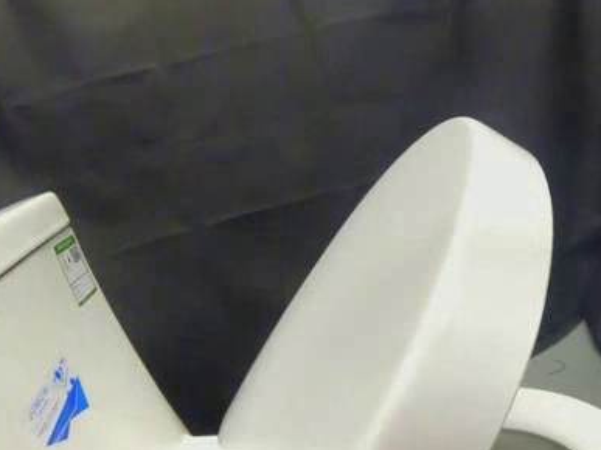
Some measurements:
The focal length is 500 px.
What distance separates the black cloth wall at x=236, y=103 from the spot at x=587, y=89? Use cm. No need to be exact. 83 cm
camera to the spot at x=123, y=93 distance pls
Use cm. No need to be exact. 108 cm
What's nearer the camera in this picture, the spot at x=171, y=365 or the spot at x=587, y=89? the spot at x=587, y=89
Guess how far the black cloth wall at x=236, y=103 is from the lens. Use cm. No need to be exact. 108 cm
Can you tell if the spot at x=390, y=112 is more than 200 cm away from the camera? no
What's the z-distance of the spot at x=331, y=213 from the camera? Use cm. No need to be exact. 113 cm
